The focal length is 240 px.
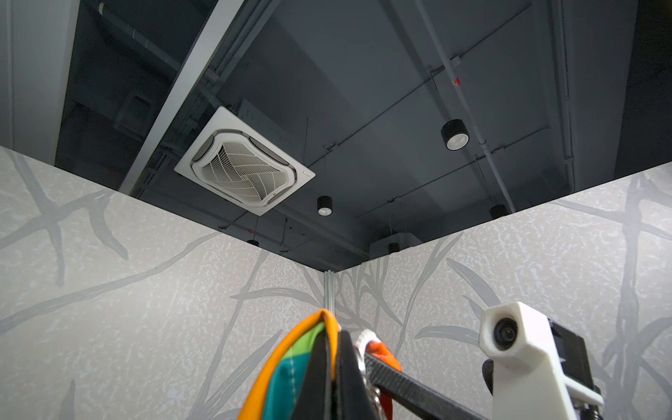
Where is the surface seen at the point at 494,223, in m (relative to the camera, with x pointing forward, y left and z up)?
(0.670, -0.454, -0.038)

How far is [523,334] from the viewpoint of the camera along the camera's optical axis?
13.4cm

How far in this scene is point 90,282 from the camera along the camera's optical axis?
0.47m

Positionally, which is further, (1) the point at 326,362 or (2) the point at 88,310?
(2) the point at 88,310

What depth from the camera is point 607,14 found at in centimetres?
153.6

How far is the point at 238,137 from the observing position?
188.3 cm

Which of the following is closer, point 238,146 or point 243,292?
point 243,292

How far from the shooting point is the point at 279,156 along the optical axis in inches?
81.24

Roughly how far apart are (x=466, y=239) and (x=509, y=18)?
2.32m

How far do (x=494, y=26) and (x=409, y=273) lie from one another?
2381 millimetres

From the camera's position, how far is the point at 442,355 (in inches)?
25.05

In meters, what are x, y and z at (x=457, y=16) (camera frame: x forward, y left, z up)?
(1.988, -1.040, 1.517)

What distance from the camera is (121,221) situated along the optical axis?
0.54 metres

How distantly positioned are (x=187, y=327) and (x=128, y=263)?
0.19 m

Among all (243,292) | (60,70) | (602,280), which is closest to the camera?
(602,280)

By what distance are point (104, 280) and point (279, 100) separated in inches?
95.93

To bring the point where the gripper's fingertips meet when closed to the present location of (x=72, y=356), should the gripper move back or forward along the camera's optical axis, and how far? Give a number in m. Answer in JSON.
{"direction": "forward", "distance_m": 0.333}

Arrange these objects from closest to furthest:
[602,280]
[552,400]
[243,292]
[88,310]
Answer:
[552,400] → [88,310] → [602,280] → [243,292]

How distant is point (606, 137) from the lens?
2269mm

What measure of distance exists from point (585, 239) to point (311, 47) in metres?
2.32

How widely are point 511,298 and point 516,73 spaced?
2661 millimetres

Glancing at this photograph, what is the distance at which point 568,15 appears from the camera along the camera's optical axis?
154.7 centimetres

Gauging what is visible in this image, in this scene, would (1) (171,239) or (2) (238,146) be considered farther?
(2) (238,146)

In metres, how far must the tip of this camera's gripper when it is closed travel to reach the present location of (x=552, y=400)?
0.12

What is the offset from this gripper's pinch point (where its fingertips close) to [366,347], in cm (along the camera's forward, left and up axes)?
(2.7, -1.7, -1.6)

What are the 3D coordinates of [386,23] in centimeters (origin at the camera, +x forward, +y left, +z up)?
(202.5, -44.3, 149.4)

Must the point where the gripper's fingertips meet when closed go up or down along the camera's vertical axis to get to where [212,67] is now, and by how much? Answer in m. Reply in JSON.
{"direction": "up", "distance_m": 1.067}
